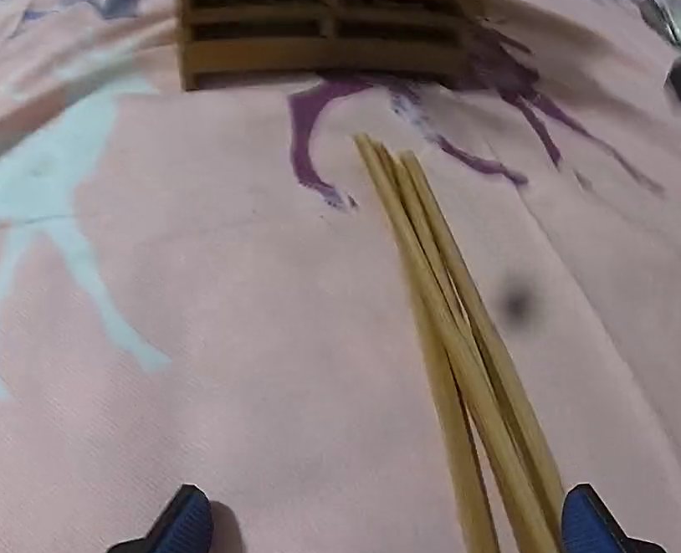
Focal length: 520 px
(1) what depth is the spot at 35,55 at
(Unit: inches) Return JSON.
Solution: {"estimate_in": 9.8}
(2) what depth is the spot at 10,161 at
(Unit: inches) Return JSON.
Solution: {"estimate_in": 7.4}
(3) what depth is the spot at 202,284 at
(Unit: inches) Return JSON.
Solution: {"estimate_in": 6.1}
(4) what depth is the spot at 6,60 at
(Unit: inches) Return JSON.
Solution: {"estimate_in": 9.7}
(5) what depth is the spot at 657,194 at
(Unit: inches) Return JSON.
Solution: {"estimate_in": 8.5}
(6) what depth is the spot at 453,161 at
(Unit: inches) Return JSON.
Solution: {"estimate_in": 8.1}
